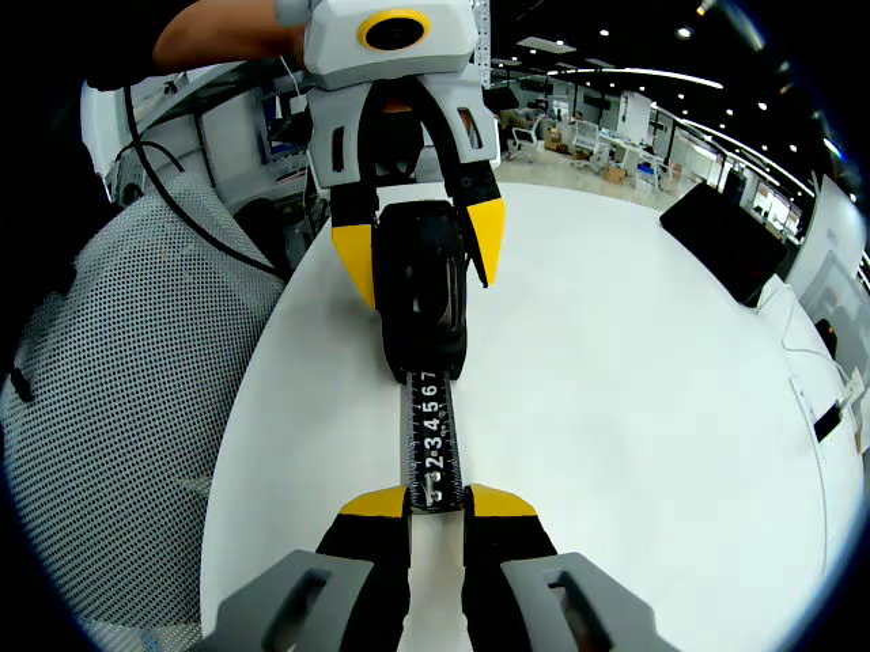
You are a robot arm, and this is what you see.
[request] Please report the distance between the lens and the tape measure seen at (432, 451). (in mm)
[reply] 127 millimeters.
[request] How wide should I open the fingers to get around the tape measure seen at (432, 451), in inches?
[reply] 0.9 inches.
